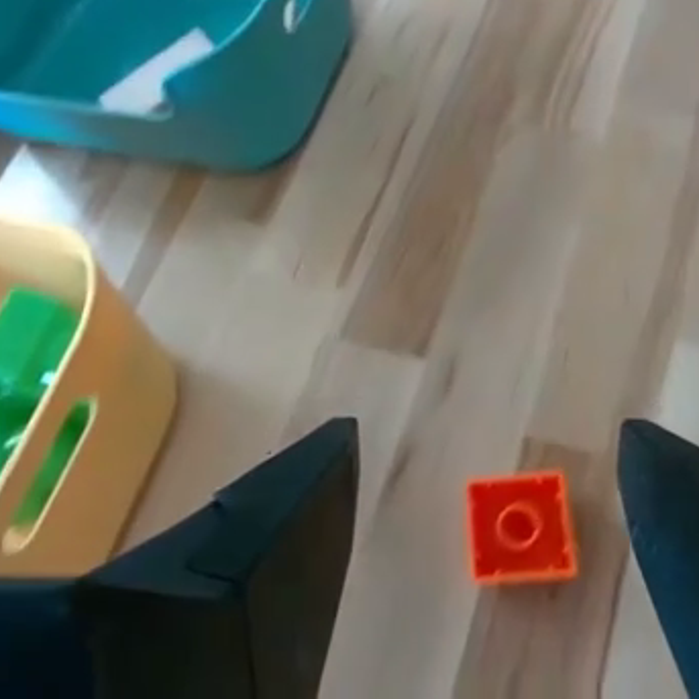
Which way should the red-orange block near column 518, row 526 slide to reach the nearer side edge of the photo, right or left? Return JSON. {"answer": "right"}
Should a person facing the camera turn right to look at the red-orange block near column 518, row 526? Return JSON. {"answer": "no"}
